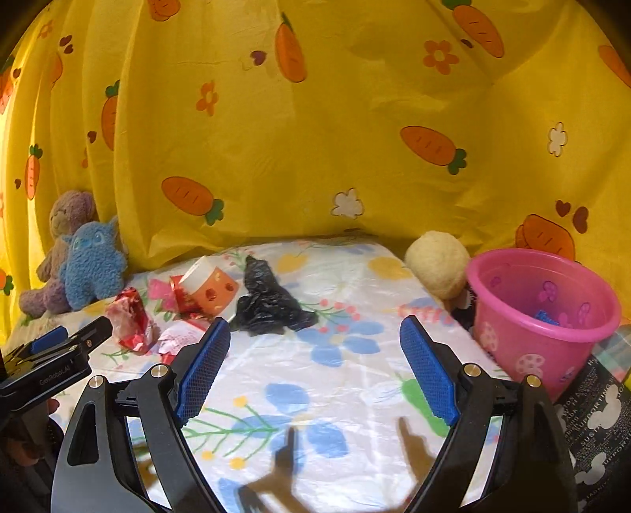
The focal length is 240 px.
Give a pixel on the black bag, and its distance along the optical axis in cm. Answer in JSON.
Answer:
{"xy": [268, 304], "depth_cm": 30.2}

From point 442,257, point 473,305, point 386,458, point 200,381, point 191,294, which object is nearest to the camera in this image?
point 200,381

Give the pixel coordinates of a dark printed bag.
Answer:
(600,418)

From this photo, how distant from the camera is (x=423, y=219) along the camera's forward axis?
51.8 cm

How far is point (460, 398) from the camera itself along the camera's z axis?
0.197 ft

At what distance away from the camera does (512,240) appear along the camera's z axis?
1.343 feet

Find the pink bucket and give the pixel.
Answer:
(540,312)

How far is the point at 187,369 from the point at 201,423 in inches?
6.61

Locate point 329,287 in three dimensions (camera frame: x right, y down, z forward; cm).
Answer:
(2.4, 4.5, 37.4)

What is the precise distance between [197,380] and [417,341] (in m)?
0.089

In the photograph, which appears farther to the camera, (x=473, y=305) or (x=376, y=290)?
(x=473, y=305)

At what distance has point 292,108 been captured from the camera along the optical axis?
34.7 centimetres

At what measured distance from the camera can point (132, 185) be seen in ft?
1.222

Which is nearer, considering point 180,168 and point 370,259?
point 370,259

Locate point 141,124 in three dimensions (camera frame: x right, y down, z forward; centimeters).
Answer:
(-36.5, -28.5, 36.1)

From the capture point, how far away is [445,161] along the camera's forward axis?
470 millimetres

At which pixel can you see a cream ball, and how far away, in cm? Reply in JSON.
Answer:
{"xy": [438, 263], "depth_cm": 40.8}

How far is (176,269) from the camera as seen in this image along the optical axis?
0.482 metres

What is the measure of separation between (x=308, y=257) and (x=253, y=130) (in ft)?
0.856

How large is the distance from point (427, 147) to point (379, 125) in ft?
0.394

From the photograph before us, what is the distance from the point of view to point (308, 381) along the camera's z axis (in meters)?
0.227
